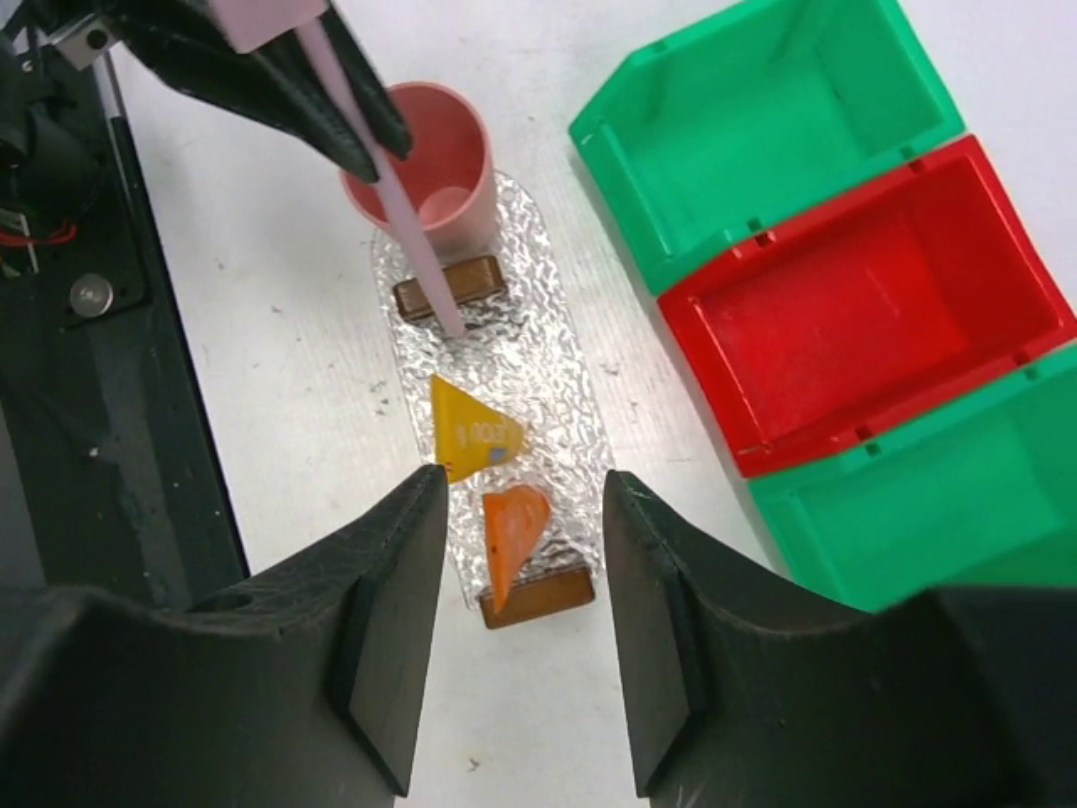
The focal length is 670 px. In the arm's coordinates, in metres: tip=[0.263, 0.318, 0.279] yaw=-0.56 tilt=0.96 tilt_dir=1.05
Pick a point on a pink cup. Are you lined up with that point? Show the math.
Pink cup: pixel (446, 175)
Going straight down, the gripper lands at: (554, 472)
Gap right in the image: about -0.069 m
Gap up in the image: about 0.188 m
Image right, in the arm's axes = (cos(yaw), sin(yaw)) = (cos(-0.56), sin(-0.56)) = (0.847, -0.531)
Image up, in the arm's axes = (-sin(yaw), cos(yaw)) = (0.531, 0.847)
Move = gap right * image right + gap up * image up = -0.069 * (0.847, -0.531) + 0.188 * (0.531, 0.847) = (0.041, 0.196) m
New position = tip + move = (0.263, 0.318) + (0.041, 0.196) = (0.304, 0.514) m
Distance to move = sqrt(0.041^2 + 0.196^2) = 0.200 m
Lined up (within 0.02 m)? 0.200 >= 0.02, so no
